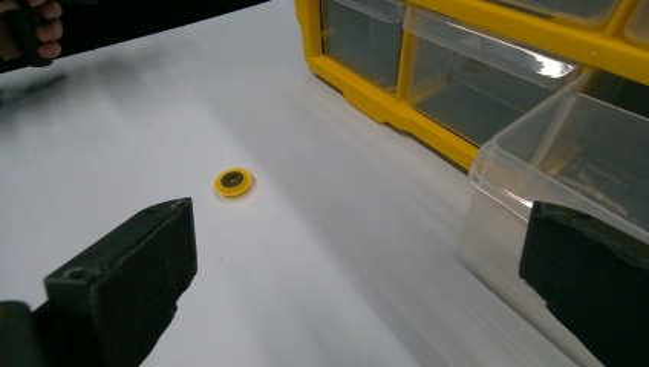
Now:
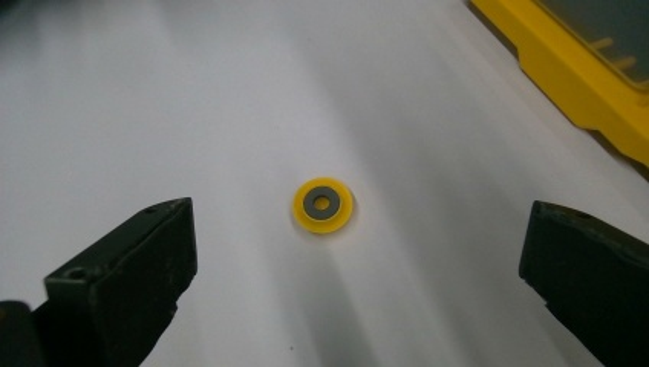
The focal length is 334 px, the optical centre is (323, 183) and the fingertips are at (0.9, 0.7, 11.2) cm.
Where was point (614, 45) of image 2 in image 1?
[385, 81]
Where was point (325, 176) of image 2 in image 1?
[234, 167]
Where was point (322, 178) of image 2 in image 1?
[232, 168]
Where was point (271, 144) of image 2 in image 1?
[198, 158]
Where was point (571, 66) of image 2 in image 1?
[367, 93]
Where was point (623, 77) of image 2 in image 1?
[391, 94]
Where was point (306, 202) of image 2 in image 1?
[223, 180]
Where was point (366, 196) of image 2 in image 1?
[262, 177]
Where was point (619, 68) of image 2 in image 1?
[389, 91]
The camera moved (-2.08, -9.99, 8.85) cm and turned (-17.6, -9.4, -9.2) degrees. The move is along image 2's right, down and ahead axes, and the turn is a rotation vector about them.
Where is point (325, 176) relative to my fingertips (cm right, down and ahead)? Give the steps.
In image 1: (234, 167)
Lens distortion: small
Without the rotation = (234, 167) rotated by (17.6, 9.4, 9.2) degrees = (299, 51)
Shift in y = 51 - 176 = -125 px
Pixels from centre = 51 - 183 = -132 px
Depth = (focal length · move down - pixels from centre · move ahead) / shift = (334 · (-9.99) - (-132) · 8.85) / (-125) = (-3336.66 - (-1168.2)) / (-125) = -2168.46 / (-125) = 17.3 cm
Right of the camera = (x - centre x) · depth / focal length = (325 - 323) · 17.3 / 334 = 0.1 cm
Down from the camera = (y - centre y) · depth / focal length = (176 - 183) · 17.3 / 334 = -0.4 cm
Offset = (right, down, depth) - fingertips = (0.1, -0.4, 17.3) - (0.9, 0.7, 11.2) = (-0.8, -1.1, 6.1) cm
Between the fingers? no
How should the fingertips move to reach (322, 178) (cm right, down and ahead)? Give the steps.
In image 1: (232, 168)
Lens distortion: small
Without the rotation = (232, 168) rotated by (17.6, 9.4, 9.2) degrees = (297, 52)
Shift in y = 52 - 178 = -126 px
Pixels from centre = 52 - 183 = -131 px
Depth = (focal length · move down - pixels from centre · move ahead) / shift = (334 · (-9.99) - (-131) · 8.85) / (-126) = (-3336.66 - (-1159.35)) / (-126) = -2177.31 / (-126) = 17.3 cm
Right of the camera = (x - centre x) · depth / focal length = (322 - 323) · 17.3 / 334 = -0.1 cm
Down from the camera = (y - centre y) · depth / focal length = (178 - 183) · 17.3 / 334 = -0.3 cm
Offset = (right, down, depth) - fingertips = (-0.1, -0.3, 17.3) - (0.9, 0.7, 11.2) = (-1.0, -1.0, 6.1) cm
Between the fingers? no
